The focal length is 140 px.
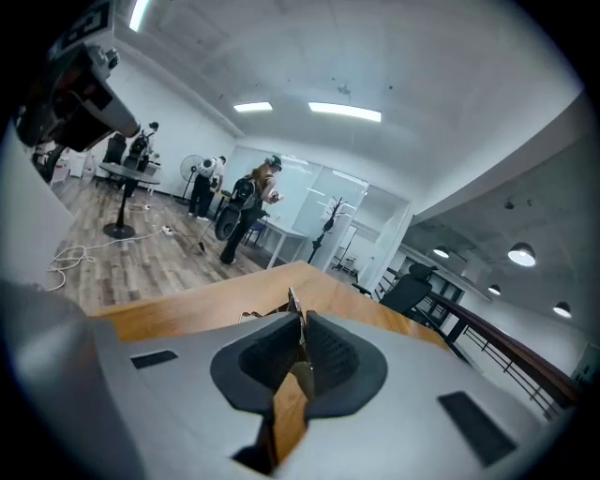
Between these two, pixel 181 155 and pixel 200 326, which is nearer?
pixel 200 326

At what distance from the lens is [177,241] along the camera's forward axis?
187.0cm

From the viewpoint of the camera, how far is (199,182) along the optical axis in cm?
292.7

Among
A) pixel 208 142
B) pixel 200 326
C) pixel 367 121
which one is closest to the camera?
pixel 200 326

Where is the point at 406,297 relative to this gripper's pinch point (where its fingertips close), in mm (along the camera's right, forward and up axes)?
(952, 988, -452)

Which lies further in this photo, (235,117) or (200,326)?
(235,117)

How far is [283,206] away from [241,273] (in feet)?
7.08

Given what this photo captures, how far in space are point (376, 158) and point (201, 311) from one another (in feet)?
12.65

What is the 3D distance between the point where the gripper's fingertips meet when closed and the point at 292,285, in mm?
429

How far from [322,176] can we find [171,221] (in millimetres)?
3556

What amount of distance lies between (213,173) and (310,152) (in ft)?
8.32

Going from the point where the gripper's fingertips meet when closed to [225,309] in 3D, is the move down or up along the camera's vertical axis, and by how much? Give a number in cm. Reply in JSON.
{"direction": "down", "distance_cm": 9.0}

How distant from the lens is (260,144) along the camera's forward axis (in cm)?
399.2

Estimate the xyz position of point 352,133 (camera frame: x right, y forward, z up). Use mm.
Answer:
(1246, 2964, 2741)

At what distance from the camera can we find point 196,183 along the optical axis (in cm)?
291.1

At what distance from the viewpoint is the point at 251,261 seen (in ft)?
8.64

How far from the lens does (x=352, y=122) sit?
2.69 m

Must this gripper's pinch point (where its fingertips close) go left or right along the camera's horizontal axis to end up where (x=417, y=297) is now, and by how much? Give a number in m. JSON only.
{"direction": "right", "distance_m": 0.959}

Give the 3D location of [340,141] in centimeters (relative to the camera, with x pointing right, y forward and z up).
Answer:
(95.4, 312.5, 259.0)

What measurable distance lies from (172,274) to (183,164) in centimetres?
386.9

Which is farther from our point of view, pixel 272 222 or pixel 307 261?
pixel 307 261

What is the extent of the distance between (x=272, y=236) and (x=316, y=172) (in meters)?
2.01

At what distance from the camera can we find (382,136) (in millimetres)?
2619

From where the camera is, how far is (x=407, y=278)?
52.37 inches

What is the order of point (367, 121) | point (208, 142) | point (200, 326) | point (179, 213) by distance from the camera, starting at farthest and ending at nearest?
point (208, 142), point (179, 213), point (367, 121), point (200, 326)

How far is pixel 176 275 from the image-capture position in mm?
1263

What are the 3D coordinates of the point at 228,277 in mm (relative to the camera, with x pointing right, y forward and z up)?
(-1007, 1760, -463)
